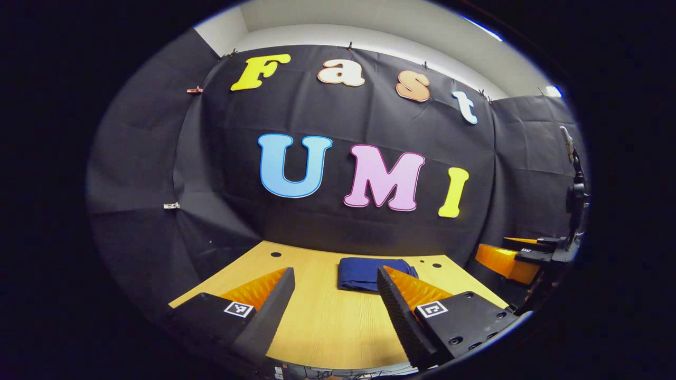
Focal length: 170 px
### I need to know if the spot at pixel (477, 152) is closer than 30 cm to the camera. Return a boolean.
false

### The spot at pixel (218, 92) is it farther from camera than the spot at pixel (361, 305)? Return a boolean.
true

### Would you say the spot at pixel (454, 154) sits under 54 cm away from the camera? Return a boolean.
false

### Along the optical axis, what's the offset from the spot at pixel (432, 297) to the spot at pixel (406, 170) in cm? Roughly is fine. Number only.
65

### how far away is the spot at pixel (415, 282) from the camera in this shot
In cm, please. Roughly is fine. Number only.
10

